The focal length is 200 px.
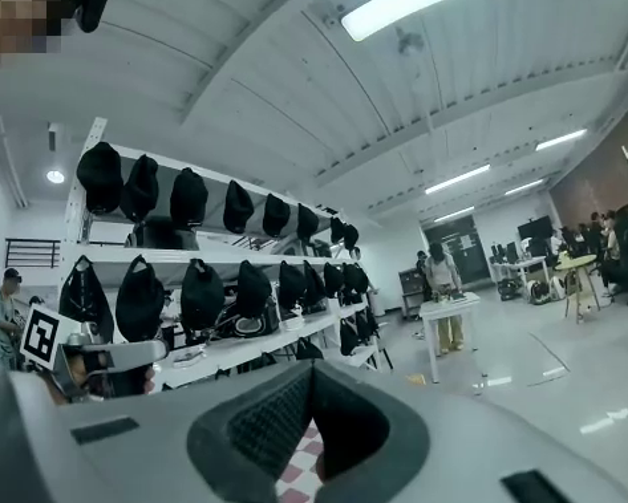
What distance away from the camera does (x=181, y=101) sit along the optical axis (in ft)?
4.108

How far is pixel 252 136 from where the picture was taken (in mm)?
1889

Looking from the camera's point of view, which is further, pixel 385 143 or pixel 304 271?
pixel 385 143

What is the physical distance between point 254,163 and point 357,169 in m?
1.371

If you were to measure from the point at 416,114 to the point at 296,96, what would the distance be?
1422mm

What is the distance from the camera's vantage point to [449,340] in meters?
2.179

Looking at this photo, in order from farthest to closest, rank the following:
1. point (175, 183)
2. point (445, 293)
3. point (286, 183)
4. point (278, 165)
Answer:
1. point (286, 183)
2. point (278, 165)
3. point (445, 293)
4. point (175, 183)

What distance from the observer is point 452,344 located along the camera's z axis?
2154 mm

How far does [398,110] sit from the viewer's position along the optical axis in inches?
73.81

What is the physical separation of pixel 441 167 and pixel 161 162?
4.077m

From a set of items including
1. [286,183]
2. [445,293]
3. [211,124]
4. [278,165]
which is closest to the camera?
[211,124]

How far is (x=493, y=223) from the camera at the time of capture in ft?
12.824

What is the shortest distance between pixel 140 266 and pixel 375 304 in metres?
4.989

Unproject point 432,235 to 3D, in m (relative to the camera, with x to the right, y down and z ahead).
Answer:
(3.065, -0.439, 4.731)

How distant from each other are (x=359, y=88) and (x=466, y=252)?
4620 mm

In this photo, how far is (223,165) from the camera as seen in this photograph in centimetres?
217.7

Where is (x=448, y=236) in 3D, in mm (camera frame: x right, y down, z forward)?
(3411, -403, 4517)

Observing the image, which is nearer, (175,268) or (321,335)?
(175,268)

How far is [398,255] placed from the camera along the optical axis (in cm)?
470.3

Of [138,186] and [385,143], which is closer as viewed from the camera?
[138,186]

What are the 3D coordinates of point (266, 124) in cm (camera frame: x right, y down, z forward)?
(-47.4, -127.9, 178.9)

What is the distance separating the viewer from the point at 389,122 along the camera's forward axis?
2.051m

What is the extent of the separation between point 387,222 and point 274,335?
455.9cm
